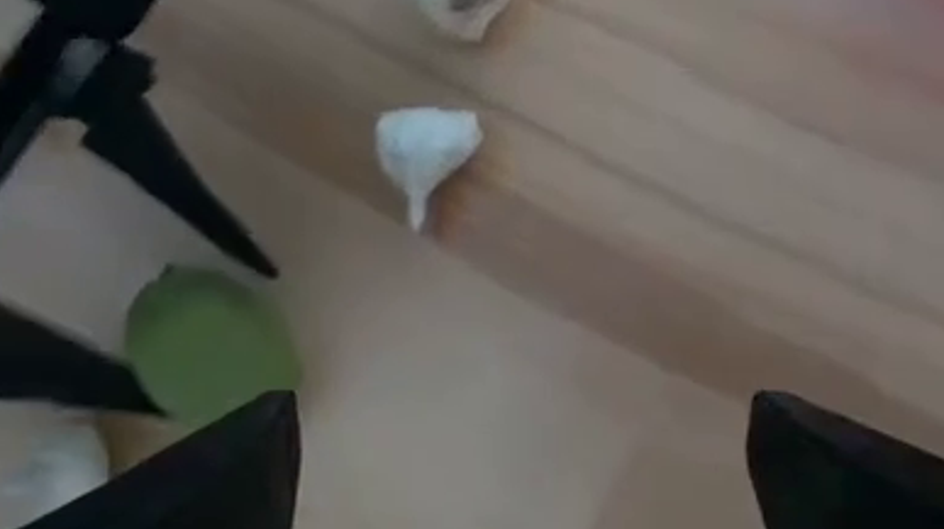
1. Would pushing the green fruit @ (x=210, y=344) to the right, as seen from the camera, move it toward the garlic bulb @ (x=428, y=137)?
yes
2. If I tell the robot to shift its gripper rightward in the camera frame, will that help it reach the green fruit @ (x=210, y=344)?
no
